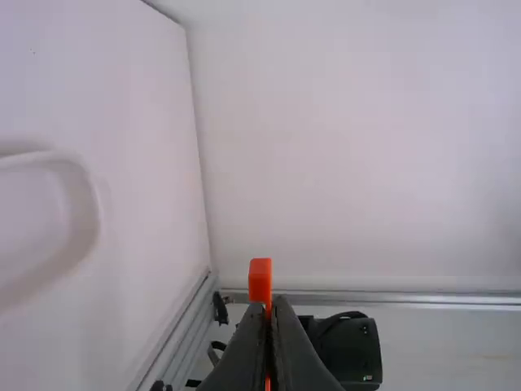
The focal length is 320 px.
The gap from the gripper tips to the shallow white dish @ column 50, row 211 is around 39.4 cm.
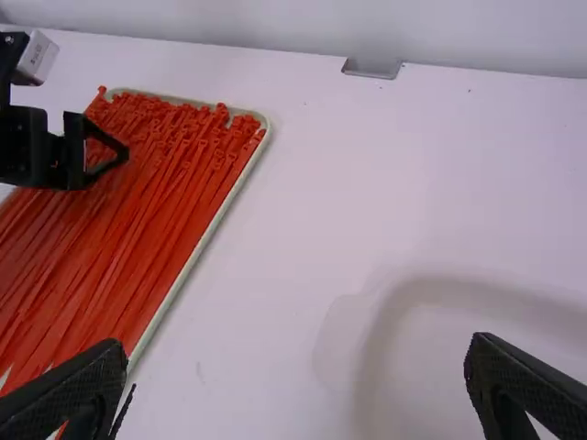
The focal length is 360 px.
The gap from the gripper tips to the small grey bracket @ column 355, row 66 is around 40.3 cm.
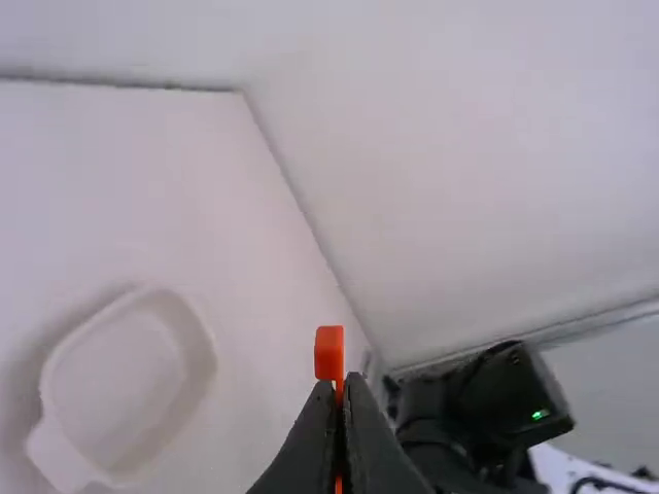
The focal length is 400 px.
The gap from the gripper tips to the shallow white dish @ column 125, row 381 is around 38.6 cm.
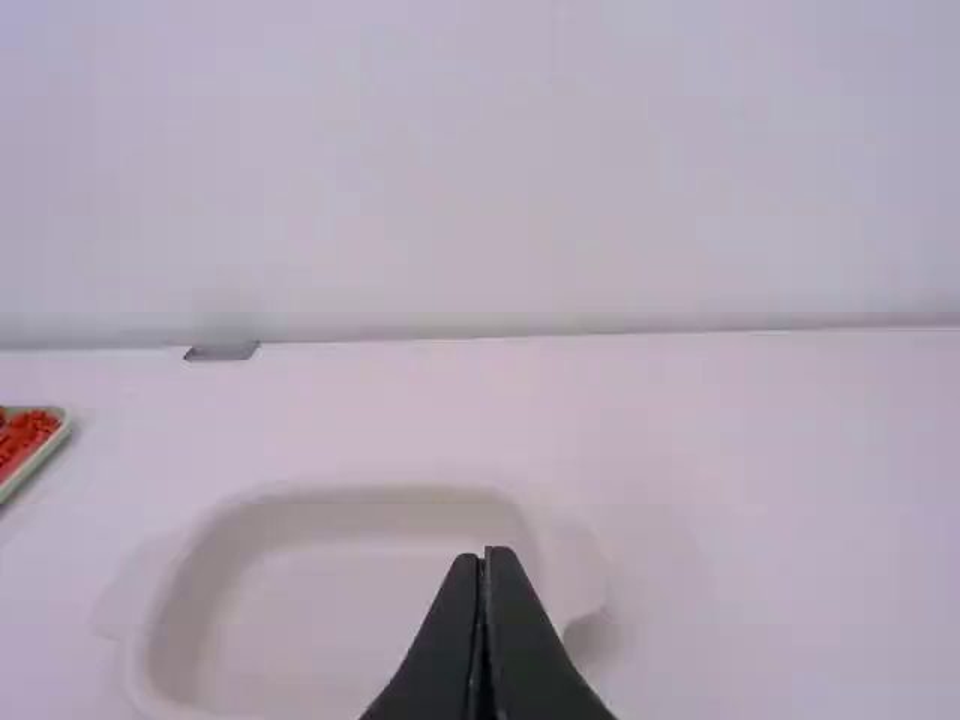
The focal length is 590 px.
The gap from the gripper tips to the shallow white dish @ column 281, row 611 is around 25.9 cm.
